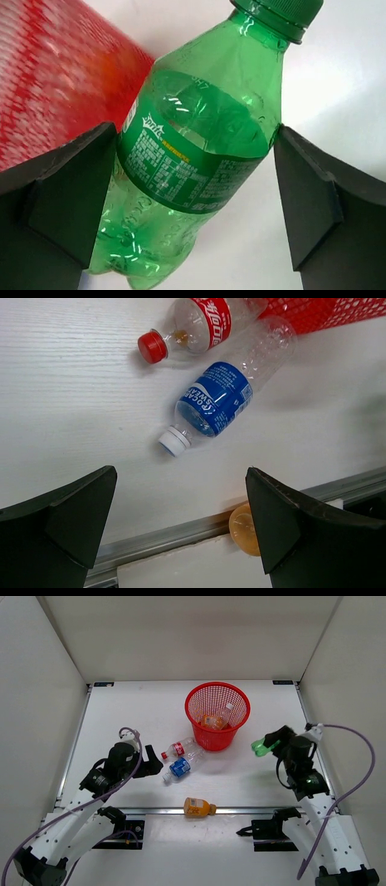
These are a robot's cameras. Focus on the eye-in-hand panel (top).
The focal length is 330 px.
Query: Find: distance between gripper tips and the green bottle at pixel [202, 135]. Round it. Use a full sentence.
Result: The gap between the jaw tips and the green bottle at pixel [202, 135] is about 0.03 m.
